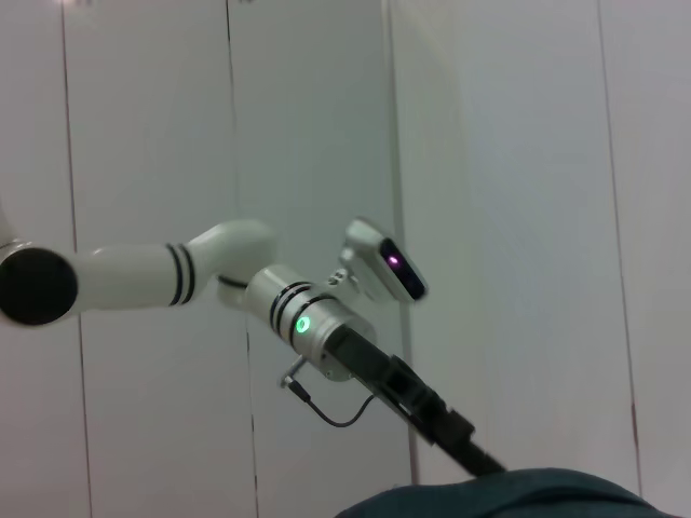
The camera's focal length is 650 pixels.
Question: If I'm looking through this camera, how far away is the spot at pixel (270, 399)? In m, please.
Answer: Approx. 1.47 meters.

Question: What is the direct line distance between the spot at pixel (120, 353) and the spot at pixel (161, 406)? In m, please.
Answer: Approx. 0.15 meters.

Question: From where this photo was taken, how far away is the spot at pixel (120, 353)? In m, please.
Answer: Approx. 1.45 meters.

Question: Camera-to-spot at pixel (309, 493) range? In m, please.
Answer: Approx. 1.48 meters.

